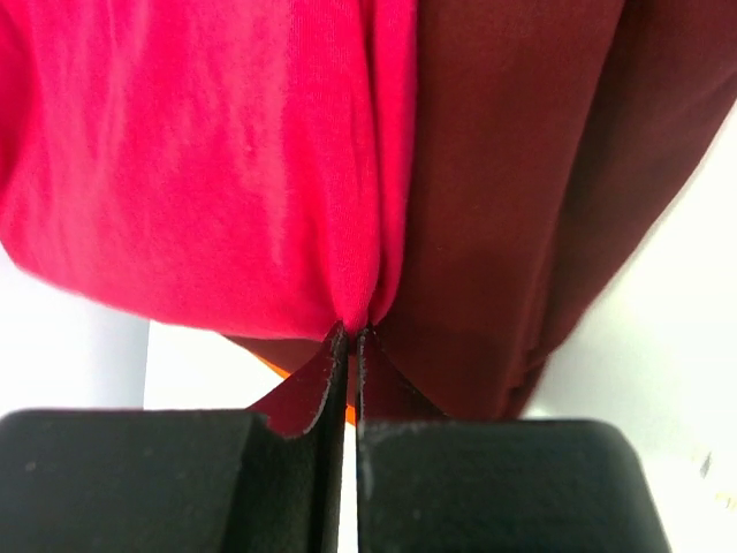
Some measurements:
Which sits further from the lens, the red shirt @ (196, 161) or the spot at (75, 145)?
The spot at (75, 145)
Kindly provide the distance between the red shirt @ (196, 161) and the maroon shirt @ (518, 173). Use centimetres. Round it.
10 centimetres
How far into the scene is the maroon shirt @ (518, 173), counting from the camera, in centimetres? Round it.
13 centimetres
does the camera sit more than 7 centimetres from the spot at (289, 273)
Yes
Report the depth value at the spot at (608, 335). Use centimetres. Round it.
14 centimetres
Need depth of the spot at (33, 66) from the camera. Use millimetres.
183 millimetres
